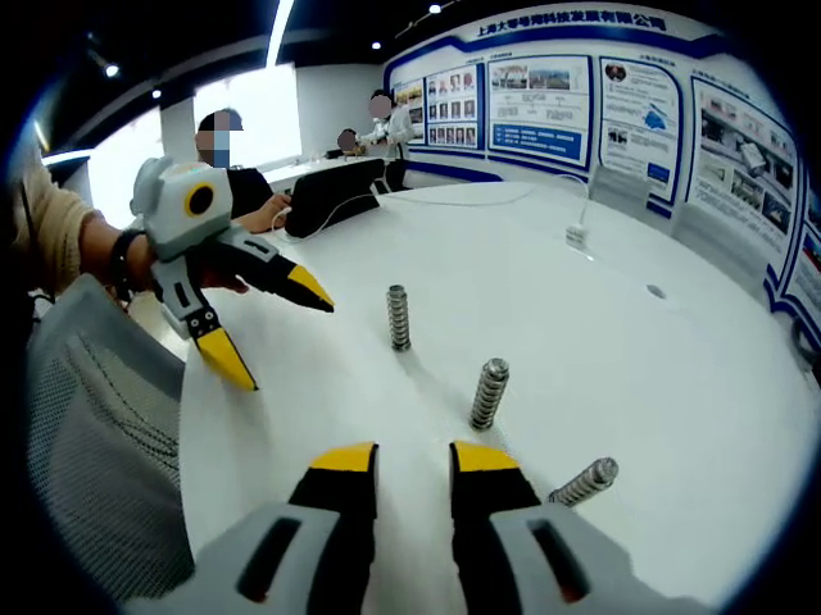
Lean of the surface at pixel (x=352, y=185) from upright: 25°
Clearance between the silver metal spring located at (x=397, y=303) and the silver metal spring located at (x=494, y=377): 8 cm
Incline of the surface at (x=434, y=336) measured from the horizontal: 0°
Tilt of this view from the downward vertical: 54°
